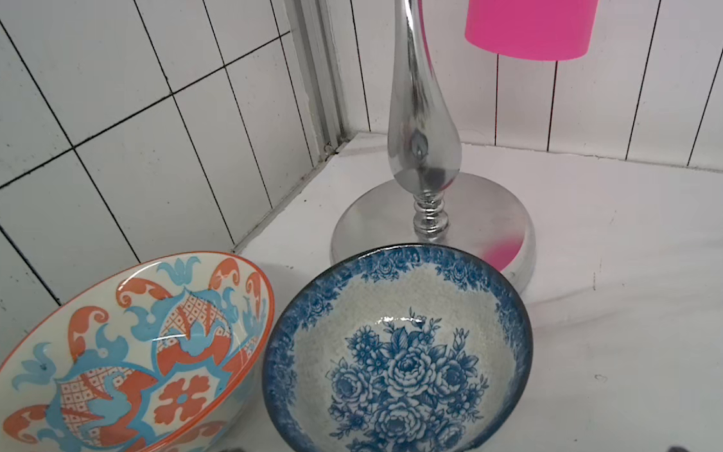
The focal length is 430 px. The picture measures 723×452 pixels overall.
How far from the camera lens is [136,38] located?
330mm

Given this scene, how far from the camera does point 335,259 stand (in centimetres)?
31.0

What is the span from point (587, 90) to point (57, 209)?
42.3 cm

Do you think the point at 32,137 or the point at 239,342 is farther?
the point at 32,137

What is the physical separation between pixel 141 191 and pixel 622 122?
0.416 meters

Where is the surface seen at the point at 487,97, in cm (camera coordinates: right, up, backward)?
(13.2, 12.3, -42.7)

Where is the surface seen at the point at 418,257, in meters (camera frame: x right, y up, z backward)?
(0.033, -0.016, -0.234)

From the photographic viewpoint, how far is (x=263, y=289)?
9.19 inches

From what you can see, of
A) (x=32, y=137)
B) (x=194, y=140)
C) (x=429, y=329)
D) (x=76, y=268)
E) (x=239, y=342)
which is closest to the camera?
(x=429, y=329)

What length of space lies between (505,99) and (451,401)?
307 millimetres

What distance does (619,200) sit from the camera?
0.318 meters

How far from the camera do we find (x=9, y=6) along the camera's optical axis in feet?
0.880

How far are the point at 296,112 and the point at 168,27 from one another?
15.7cm

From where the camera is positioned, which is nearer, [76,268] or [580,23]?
[580,23]

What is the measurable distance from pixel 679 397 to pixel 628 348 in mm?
32

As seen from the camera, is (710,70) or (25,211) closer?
(25,211)

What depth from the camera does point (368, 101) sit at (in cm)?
49.5

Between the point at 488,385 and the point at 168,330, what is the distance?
18.3cm

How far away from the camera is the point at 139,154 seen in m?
0.345

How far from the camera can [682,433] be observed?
7.32 inches

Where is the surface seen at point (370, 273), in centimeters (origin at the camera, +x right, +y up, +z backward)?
(0.7, -2.4, -23.9)

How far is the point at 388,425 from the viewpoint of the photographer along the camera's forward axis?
0.210 m

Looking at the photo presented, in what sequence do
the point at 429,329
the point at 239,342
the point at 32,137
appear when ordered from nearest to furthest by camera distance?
the point at 429,329 → the point at 239,342 → the point at 32,137
